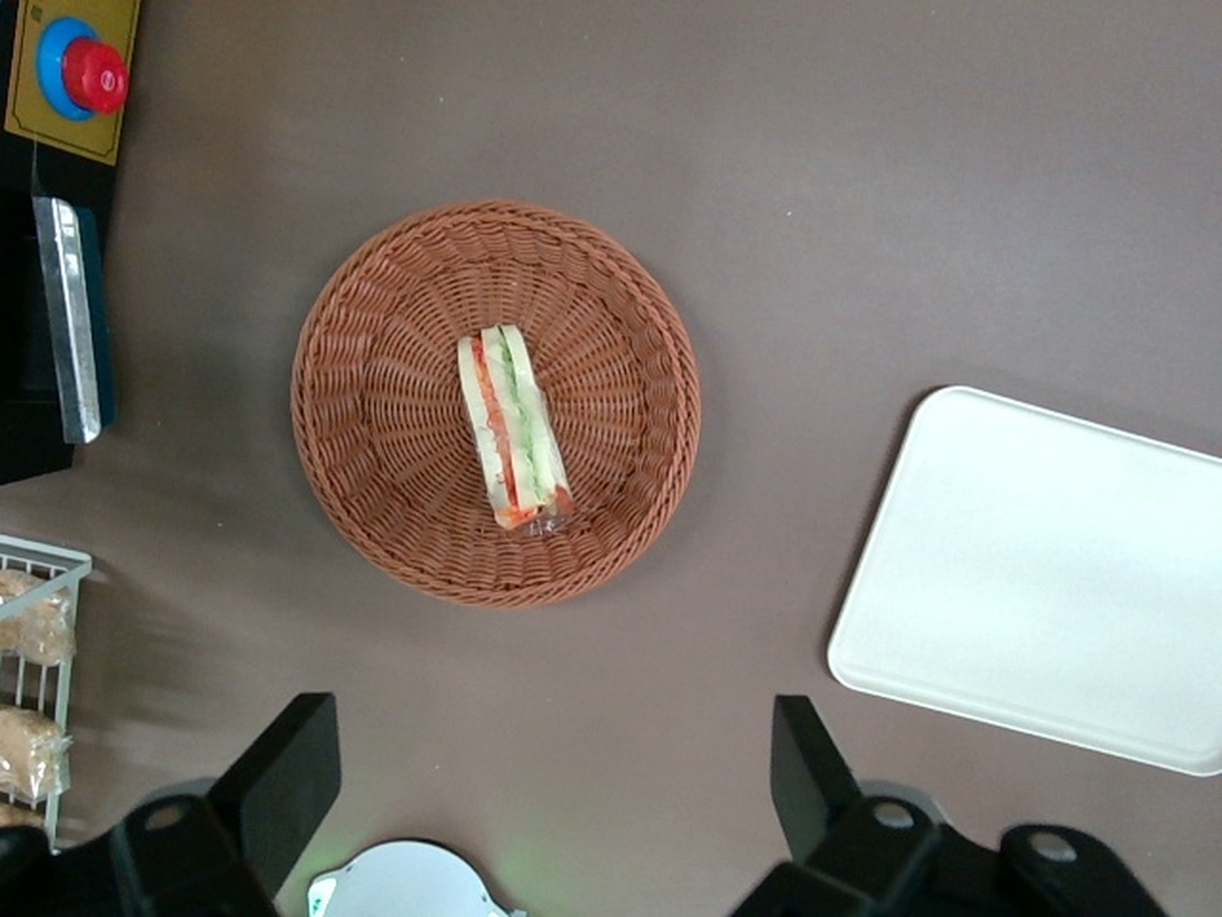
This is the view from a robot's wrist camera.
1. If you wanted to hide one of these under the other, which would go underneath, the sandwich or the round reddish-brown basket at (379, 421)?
The sandwich.
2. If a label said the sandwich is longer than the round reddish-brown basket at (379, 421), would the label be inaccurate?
Yes.
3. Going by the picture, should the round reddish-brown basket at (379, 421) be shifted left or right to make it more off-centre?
Left.
